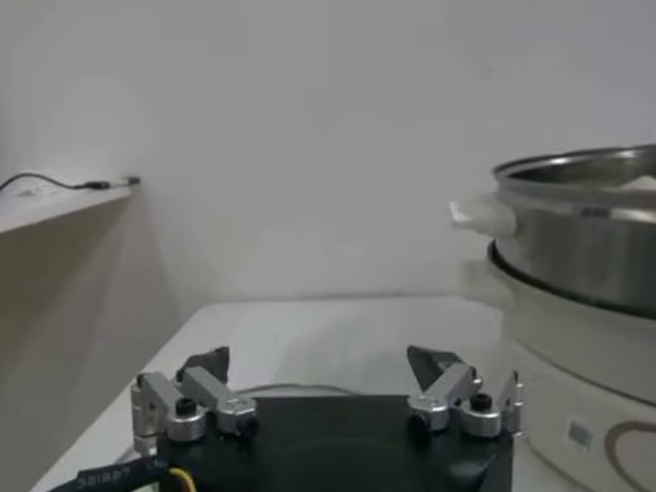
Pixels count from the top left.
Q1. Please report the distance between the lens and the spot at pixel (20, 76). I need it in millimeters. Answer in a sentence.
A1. The camera is separated from the spot at pixel (20, 76) by 672 mm.

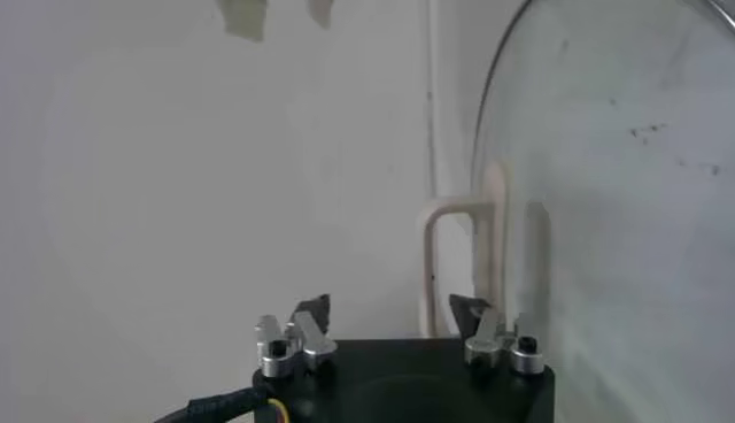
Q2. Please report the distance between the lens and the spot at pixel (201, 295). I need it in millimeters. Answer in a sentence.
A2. The camera is separated from the spot at pixel (201, 295) by 647 mm.

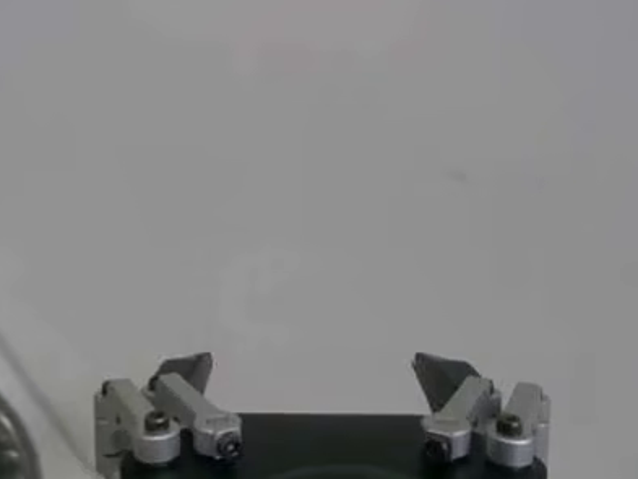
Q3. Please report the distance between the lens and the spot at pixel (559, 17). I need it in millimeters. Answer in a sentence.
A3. The camera is separated from the spot at pixel (559, 17) by 295 mm.

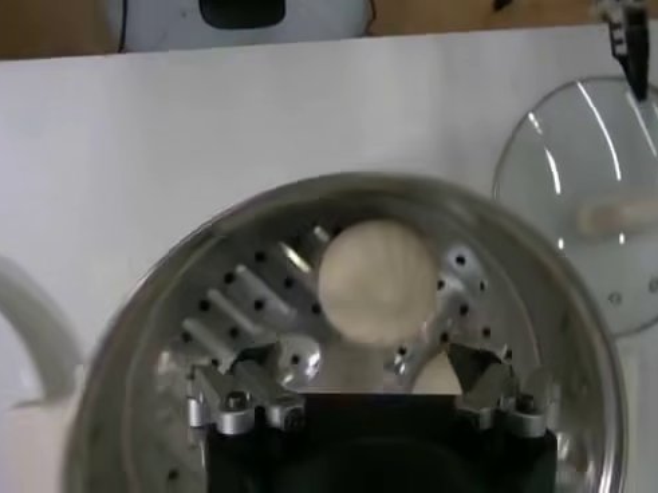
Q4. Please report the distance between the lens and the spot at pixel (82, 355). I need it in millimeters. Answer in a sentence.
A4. The camera is separated from the spot at pixel (82, 355) by 405 mm.

